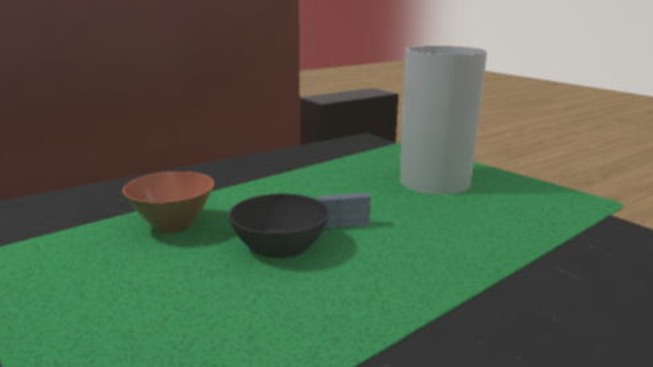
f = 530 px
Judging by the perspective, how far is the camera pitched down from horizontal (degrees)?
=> 20
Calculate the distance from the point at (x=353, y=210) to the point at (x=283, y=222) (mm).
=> 71
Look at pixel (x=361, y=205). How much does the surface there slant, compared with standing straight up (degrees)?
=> 1
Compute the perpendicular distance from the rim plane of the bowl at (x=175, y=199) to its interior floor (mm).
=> 38
